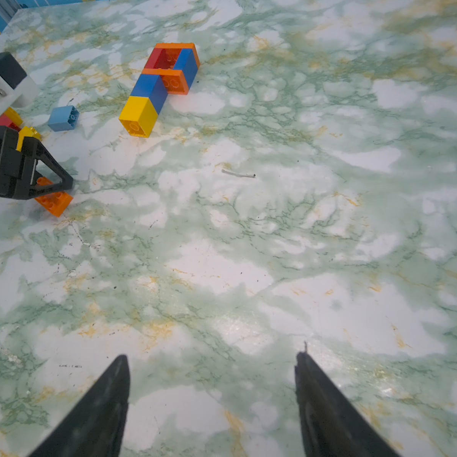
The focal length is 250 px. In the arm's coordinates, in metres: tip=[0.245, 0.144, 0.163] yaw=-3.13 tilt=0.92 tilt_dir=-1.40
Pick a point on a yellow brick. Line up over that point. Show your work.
Yellow brick: at (138, 116)
Where the gripper would land: (246, 361)
Gap right in the image: about -0.122 m
Gap up in the image: about 0.267 m
Image right, in the arm's axes = (cos(yaw), sin(yaw)) = (cos(-3.13), sin(-3.13)) = (-1.000, -0.012)
Image up, in the arm's axes = (-sin(yaw), cos(yaw)) = (0.012, -1.000)
Move = gap right * image right + gap up * image up = -0.122 * (-1.000, -0.012) + 0.267 * (0.012, -1.000) = (0.125, -0.266) m
Target = tip + move = (0.245, 0.144) + (0.125, -0.266) = (0.370, -0.122) m
Length of the move = sqrt(0.125^2 + (-0.266)^2) = 0.294 m
Lined up to begin with (within 0.02 m)? 0.294 >= 0.02, so no
